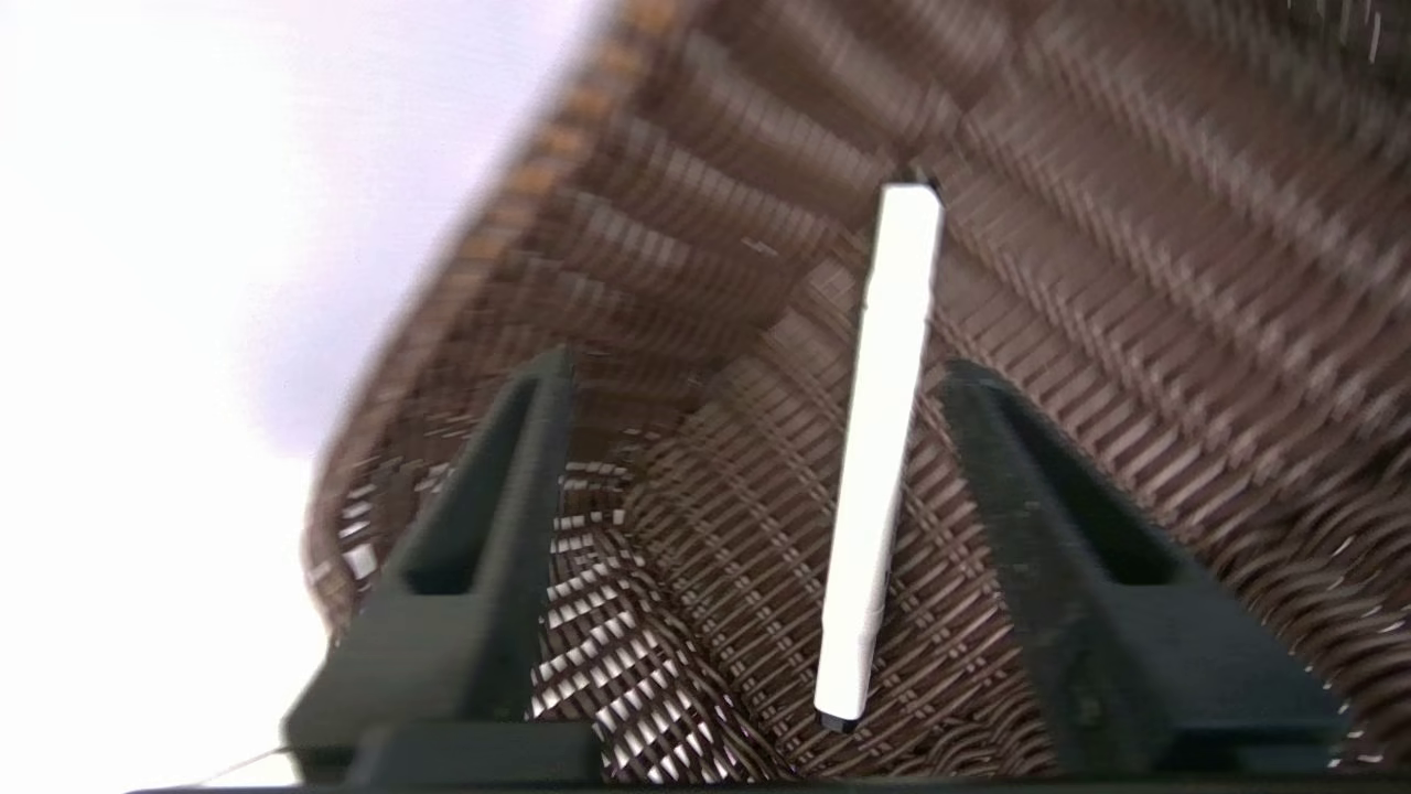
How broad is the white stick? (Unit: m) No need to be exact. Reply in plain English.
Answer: Probably around 0.02 m.
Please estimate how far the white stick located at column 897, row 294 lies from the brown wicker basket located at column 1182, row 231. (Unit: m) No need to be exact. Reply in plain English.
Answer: Around 0.07 m.
